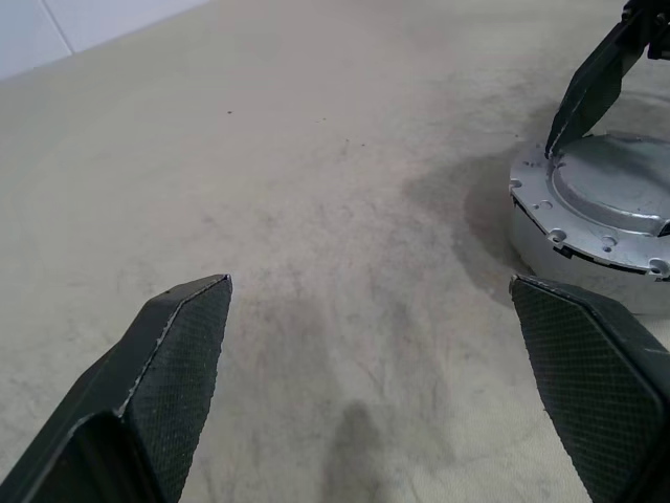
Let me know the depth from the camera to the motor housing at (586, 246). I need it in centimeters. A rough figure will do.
15 centimeters
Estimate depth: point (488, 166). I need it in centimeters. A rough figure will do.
25 centimeters
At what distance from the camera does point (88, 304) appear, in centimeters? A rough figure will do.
22 centimeters
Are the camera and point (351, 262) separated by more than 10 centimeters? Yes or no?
yes
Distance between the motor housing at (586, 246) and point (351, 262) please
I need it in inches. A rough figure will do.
4 inches
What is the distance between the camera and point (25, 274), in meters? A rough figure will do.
0.25 meters
